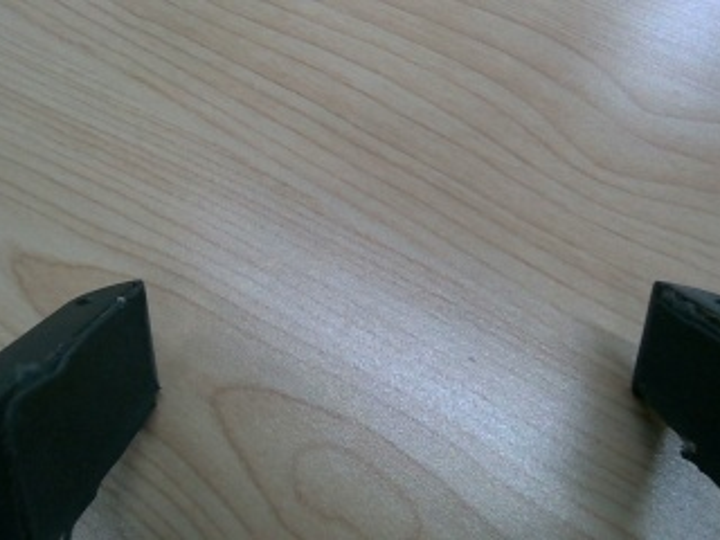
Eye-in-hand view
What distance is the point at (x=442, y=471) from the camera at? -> The point at (x=442, y=471) appears at a camera distance of 90 millimetres.
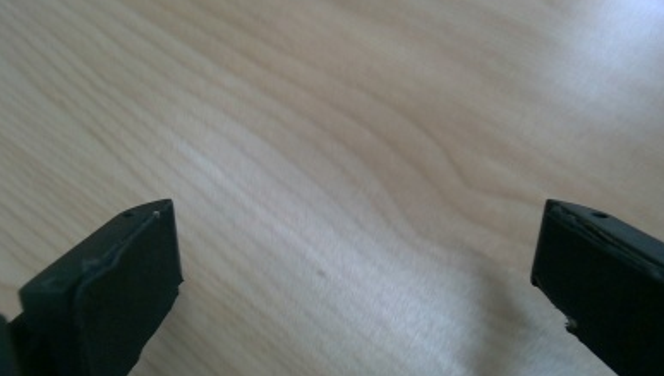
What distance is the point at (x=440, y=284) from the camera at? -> The point at (x=440, y=284) appears at a camera distance of 110 millimetres.
